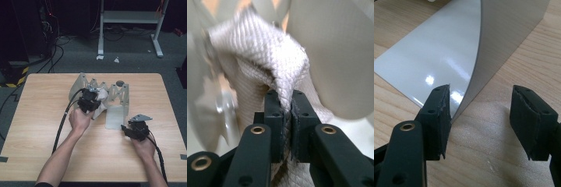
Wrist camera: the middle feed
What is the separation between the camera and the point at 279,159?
80mm

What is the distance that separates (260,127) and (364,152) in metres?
0.175

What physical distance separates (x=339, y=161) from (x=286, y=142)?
0.037 meters

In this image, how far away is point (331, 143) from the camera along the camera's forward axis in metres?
0.064

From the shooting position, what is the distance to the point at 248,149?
0.059 m

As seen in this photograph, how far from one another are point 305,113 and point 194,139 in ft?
0.505

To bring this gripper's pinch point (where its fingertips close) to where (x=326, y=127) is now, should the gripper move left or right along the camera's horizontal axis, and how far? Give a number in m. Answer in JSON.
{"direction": "right", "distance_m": 0.019}

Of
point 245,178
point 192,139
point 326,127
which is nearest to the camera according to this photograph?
point 245,178

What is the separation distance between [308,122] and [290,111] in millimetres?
14

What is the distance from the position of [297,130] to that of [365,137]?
0.534ft

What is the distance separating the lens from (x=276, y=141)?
0.080 m

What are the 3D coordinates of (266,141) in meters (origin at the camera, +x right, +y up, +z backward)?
(-0.006, -0.018, -0.064)

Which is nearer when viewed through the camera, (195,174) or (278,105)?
(195,174)

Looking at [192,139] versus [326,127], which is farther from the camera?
[192,139]

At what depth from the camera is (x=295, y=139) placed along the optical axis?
0.271ft

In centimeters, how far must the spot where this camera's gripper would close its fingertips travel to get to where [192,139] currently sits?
12.8

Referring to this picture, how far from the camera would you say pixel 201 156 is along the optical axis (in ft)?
0.191

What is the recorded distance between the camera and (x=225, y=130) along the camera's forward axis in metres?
0.190

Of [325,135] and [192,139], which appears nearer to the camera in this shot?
[325,135]

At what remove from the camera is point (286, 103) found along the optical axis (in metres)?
0.091

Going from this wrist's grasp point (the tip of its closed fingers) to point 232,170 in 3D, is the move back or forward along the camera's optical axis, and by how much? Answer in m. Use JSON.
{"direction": "back", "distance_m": 0.064}

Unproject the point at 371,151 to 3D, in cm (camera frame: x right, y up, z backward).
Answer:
(10.4, -6.7, -20.3)

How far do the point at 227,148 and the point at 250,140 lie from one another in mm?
135

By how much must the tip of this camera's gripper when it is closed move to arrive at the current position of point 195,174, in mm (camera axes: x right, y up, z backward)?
(-27, -18, 63)

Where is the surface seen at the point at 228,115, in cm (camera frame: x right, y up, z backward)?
(-6.2, -2.6, -19.7)

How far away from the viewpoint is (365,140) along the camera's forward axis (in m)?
0.208

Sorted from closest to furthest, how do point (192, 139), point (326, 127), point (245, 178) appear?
point (245, 178), point (326, 127), point (192, 139)
